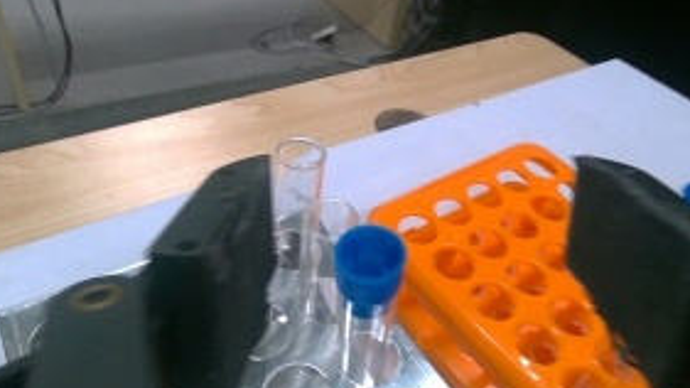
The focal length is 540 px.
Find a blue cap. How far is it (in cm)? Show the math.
Location: (369, 249)
Endpoints: (370, 224), (370, 315)
Size in pixels = 315 − 224 = 91 px
Physical size ≈ 2.1 cm
Distance = focal length × physical size ÷ size in pixels = 540 × 2.1 ÷ 91 = 12.5 cm
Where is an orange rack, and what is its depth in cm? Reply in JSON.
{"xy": [499, 318], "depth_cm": 20.8}
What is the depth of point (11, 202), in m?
0.298
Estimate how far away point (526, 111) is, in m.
0.419
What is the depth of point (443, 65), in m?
0.496
